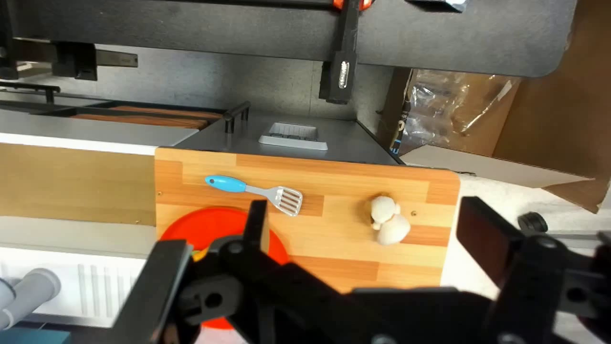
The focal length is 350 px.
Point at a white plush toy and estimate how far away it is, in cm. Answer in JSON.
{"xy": [391, 223], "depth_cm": 44.3}
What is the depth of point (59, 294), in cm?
53.1
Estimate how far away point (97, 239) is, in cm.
55.8
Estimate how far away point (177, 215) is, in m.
0.475
